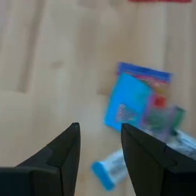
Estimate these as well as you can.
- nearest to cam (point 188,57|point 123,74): point 123,74
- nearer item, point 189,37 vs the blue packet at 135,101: the blue packet at 135,101
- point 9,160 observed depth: 190 millimeters
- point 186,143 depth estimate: 229 millimeters
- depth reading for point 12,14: 221 millimeters
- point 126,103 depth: 217 millimeters
